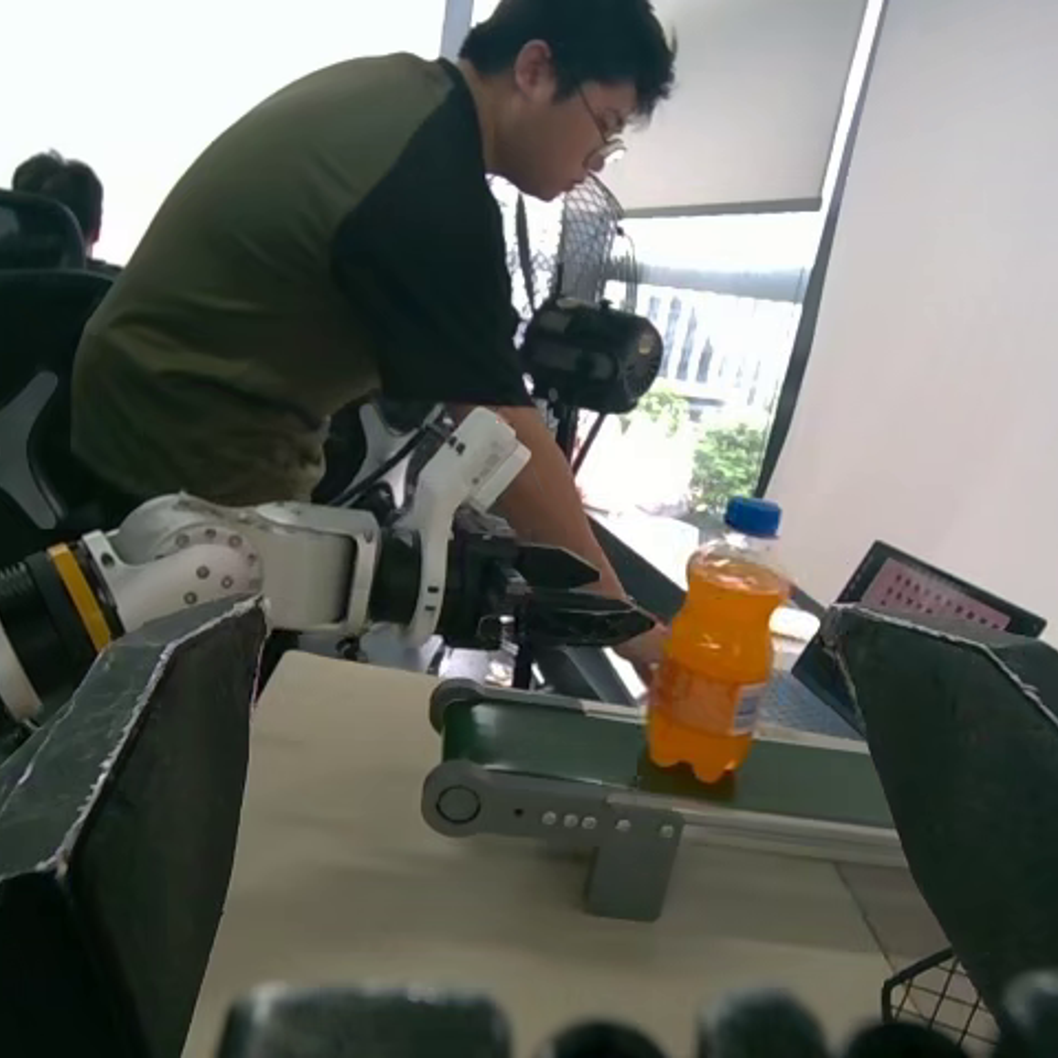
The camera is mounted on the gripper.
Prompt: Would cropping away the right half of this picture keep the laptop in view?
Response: No

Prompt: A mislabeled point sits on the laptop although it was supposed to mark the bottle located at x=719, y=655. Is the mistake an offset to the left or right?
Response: Right

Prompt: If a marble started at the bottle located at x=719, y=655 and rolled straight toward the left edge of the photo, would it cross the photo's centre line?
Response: Yes

